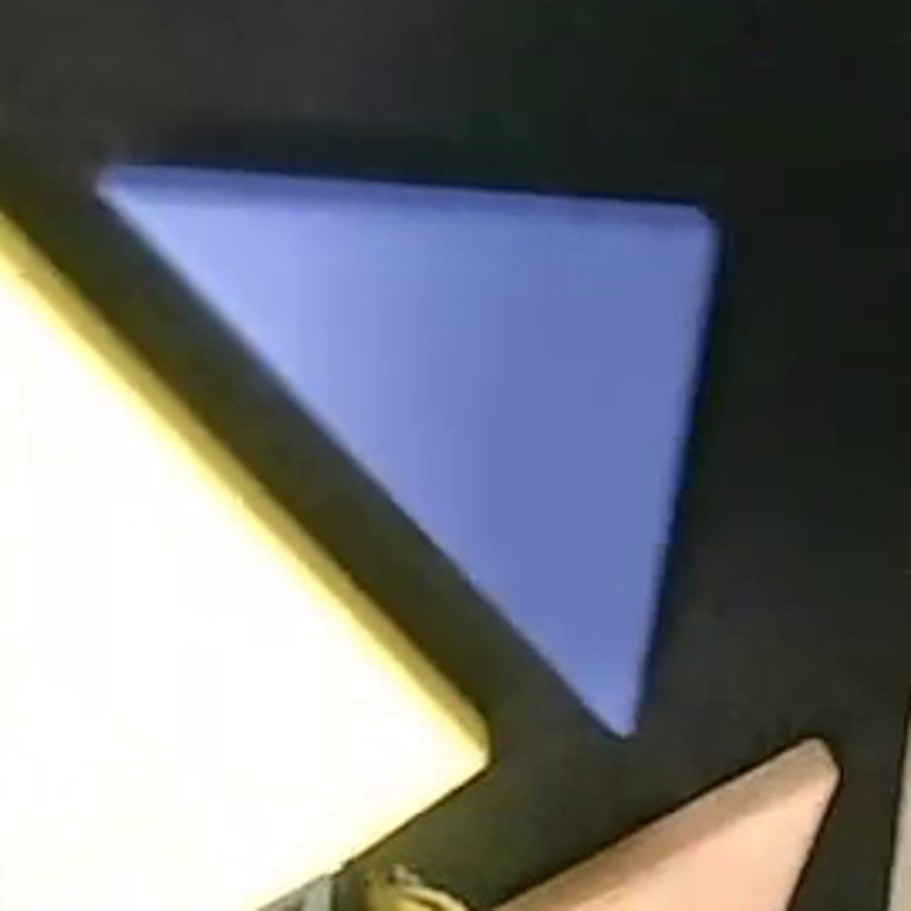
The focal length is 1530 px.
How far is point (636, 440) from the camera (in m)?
0.127
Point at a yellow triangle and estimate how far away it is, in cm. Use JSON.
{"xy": [200, 723], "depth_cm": 14.1}
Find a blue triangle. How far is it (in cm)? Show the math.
Pixel: (494, 349)
Endpoints: (358, 460), (627, 204)
Apparent size = √((627 − 358)² + (460 − 204)²) = 371 px
Physical size ≈ 2.9 cm
Depth = focal length × physical size ÷ apparent size = 1530 × 2.9 ÷ 371 = 12.0 cm
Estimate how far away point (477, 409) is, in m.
0.126
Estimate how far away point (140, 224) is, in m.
0.118
